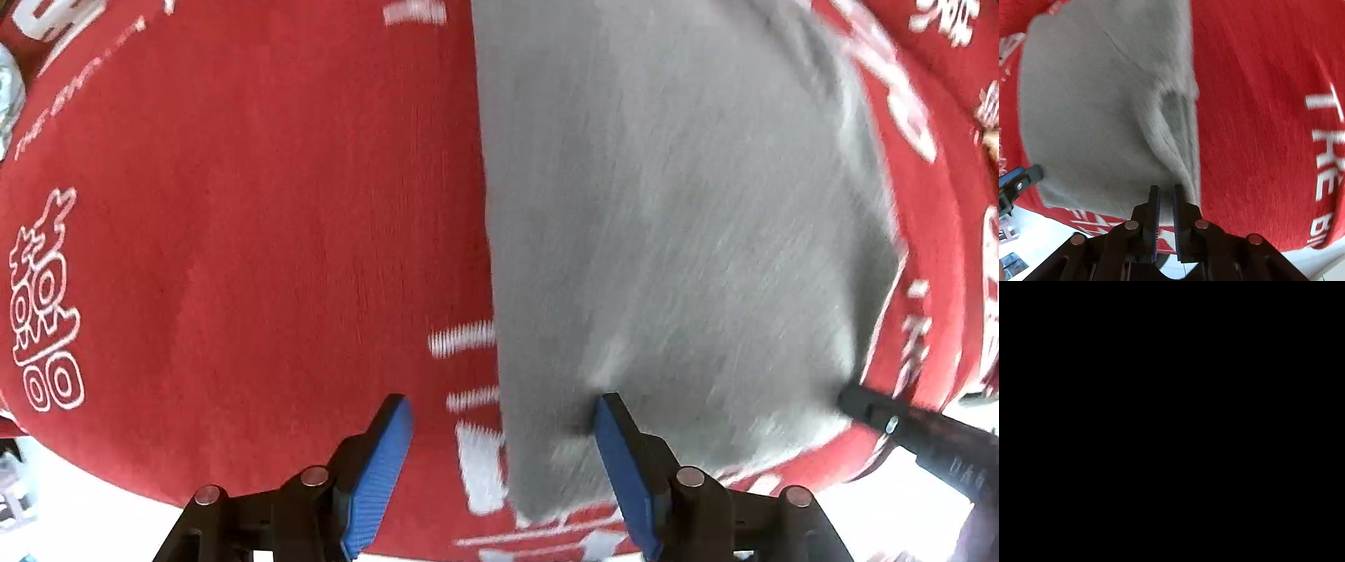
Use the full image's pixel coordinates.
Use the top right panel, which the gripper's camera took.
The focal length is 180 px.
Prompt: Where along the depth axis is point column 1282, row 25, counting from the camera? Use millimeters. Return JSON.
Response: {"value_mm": 111}

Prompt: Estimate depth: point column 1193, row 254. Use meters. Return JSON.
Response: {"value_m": 0.066}

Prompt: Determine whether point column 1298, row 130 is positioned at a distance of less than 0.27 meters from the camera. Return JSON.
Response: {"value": true}

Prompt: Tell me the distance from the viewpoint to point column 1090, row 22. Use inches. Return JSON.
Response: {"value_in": 5.1}

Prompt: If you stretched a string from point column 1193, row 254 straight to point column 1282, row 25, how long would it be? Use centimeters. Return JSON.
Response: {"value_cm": 18.6}

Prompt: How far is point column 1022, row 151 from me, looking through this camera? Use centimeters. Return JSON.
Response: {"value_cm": 27.3}

